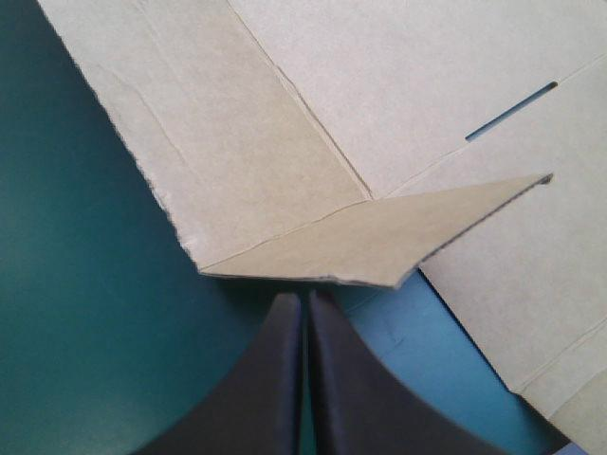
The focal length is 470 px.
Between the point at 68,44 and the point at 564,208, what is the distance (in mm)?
270

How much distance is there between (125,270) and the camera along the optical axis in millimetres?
222

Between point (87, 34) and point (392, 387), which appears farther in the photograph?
point (87, 34)

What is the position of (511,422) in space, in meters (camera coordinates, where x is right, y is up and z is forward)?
(0.089, -0.092, 0.199)

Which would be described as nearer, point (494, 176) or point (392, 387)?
point (392, 387)

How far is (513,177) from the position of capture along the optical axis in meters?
0.233

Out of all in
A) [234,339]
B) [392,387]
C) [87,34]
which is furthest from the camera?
[87,34]

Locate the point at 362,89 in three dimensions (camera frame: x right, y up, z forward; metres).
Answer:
(0.034, 0.061, 0.250)

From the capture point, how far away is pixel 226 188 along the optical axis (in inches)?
9.14

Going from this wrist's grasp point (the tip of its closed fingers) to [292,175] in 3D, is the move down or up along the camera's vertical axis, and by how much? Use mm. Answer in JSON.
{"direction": "up", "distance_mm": 46}

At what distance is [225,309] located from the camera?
0.215 m

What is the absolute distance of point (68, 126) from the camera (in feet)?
0.809

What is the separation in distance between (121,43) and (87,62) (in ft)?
0.068

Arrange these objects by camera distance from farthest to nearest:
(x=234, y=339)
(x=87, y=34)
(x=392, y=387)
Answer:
1. (x=87, y=34)
2. (x=234, y=339)
3. (x=392, y=387)

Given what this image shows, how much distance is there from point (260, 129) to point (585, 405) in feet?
0.632

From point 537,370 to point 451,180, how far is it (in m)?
0.092

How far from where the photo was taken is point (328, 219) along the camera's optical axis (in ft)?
0.719

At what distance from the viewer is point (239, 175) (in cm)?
23.4

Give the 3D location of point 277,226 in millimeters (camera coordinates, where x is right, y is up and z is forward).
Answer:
(-11, -11, 226)

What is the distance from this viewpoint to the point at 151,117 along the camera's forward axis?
24.5 centimetres

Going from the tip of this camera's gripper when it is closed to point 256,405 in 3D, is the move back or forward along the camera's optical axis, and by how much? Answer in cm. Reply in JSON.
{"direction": "back", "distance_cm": 5.0}

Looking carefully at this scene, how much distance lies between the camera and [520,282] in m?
0.217

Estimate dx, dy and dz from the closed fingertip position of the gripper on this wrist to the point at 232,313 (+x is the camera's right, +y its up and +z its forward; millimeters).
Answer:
(-32, -19, 95)

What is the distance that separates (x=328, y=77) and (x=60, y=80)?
144mm

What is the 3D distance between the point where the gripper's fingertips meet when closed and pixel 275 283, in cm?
9.9

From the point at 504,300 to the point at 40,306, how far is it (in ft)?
0.695

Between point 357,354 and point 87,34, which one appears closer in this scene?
point 357,354
